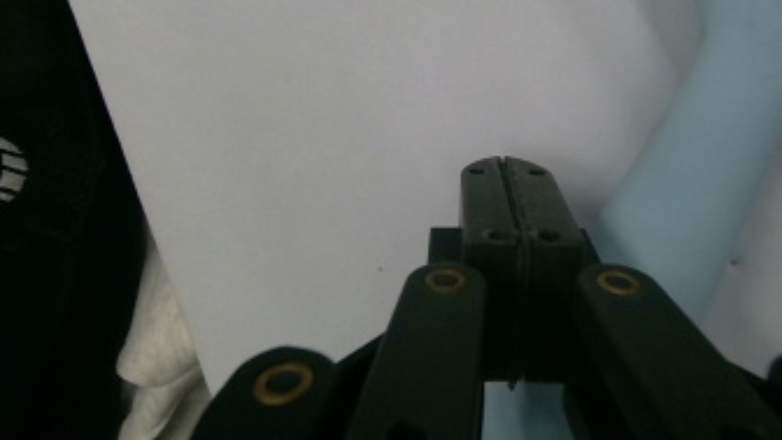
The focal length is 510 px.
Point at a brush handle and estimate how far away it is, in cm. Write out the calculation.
Location: (676, 210)
Edges: (655, 133), (757, 184)
Size in pixels = √((757 − 655)² + (184 − 133)²) = 114 px
True size ≈ 2.2 cm
Distance = focal length × true size ÷ size in pixels = 510 × 2.2 ÷ 114 = 9.8 cm
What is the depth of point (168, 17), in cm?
14.7
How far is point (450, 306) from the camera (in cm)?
6.4
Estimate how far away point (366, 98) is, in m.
0.130
